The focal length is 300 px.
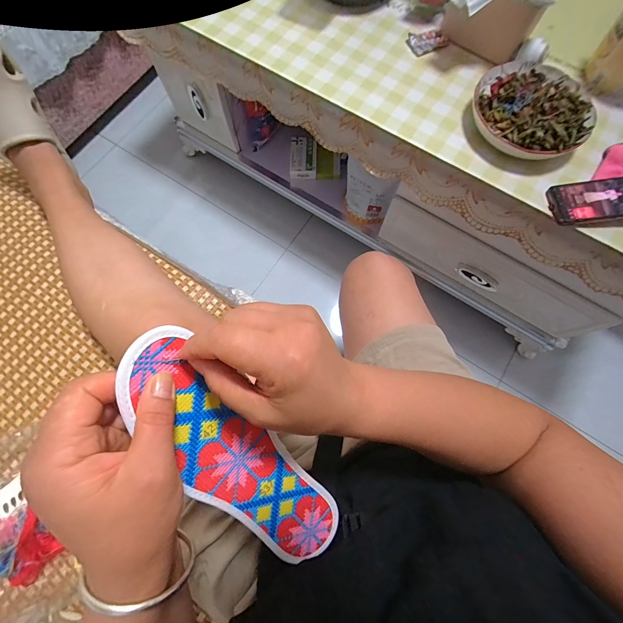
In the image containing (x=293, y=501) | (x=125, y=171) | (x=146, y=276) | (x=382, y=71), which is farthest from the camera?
(x=125, y=171)

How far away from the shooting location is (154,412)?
0.581ft

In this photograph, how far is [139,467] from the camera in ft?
0.536

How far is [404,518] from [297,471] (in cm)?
10.2

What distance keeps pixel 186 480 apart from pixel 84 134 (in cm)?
145.2

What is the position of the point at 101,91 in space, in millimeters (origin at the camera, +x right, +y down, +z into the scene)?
(-768, -804, 1103)

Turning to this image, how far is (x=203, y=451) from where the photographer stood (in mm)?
219

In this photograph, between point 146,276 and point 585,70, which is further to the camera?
point 585,70

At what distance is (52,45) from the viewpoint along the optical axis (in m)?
0.892

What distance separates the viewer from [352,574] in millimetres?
250

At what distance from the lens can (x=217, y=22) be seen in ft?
2.089

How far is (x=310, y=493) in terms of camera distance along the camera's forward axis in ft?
0.906

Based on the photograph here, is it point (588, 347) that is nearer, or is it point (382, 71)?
point (382, 71)

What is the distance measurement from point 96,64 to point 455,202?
50.76 inches

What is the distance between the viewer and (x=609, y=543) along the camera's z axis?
18.7 centimetres

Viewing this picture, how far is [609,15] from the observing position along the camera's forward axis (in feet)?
1.857

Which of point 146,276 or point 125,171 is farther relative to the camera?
point 125,171

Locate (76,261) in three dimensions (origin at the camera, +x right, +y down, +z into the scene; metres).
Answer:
(-0.361, -0.078, 0.464)

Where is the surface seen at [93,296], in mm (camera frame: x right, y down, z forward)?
(-316, -21, 438)

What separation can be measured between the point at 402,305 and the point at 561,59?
692mm

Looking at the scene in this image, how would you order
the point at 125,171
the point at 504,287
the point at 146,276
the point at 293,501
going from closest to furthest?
the point at 293,501 < the point at 146,276 < the point at 504,287 < the point at 125,171

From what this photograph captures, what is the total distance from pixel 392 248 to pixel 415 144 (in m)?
0.377

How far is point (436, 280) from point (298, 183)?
53.7 cm
